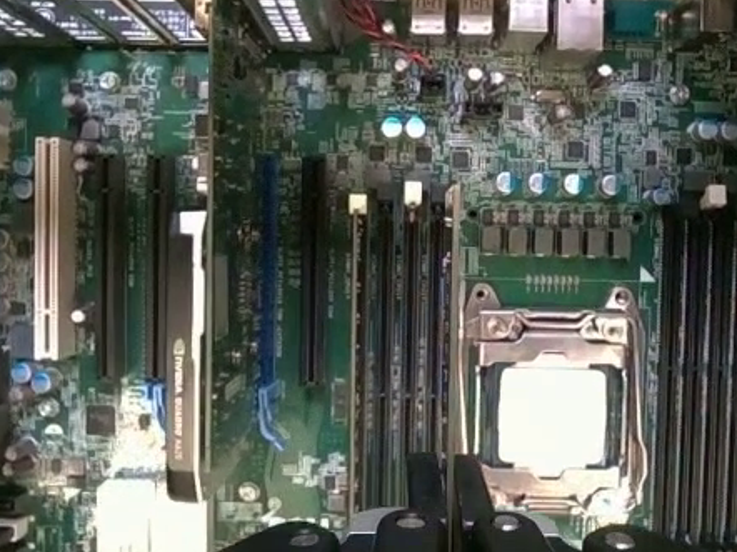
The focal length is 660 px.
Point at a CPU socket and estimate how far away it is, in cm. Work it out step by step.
Location: (552, 422)
Endpoints: (471, 401), (642, 401)
Apparent span = 642 - 471 = 171 px
True span ≈ 6.9 cm
Distance from the camera = focal length × true span / apparent span = 660 × 6.9 / 171 = 26.6 cm
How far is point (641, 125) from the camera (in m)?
0.263
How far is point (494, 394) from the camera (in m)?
0.260
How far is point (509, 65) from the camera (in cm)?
26.2
